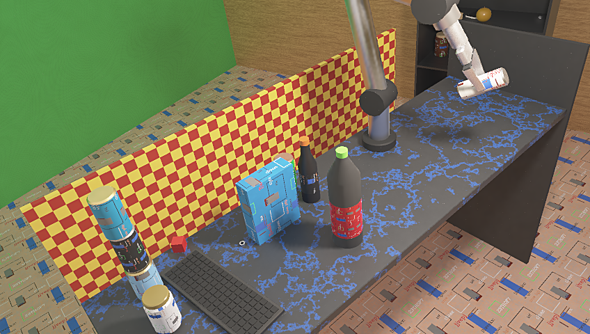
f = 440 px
Estimate the distance between the camera and the point at (257, 202).
1.23m
Which would the camera see as farther away: the point at (286, 154) or the jar located at (161, 309)?
the point at (286, 154)
Depth ordering question: the can located at (131, 252) in front of the point at (554, 99) relative to the camera? Yes or no?
yes
From where this photo was taken, how far away is the bottle located at (345, 201)?
1.15m
Order the point at (556, 200) and the point at (294, 200) by distance to the camera: which is closest?
the point at (294, 200)
